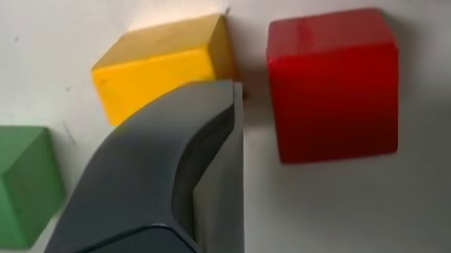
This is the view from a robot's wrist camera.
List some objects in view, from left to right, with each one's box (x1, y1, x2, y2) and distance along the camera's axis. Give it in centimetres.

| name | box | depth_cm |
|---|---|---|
| yellow cube | [92, 16, 238, 125] | 15.5 |
| red cube | [266, 8, 399, 164] | 14.9 |

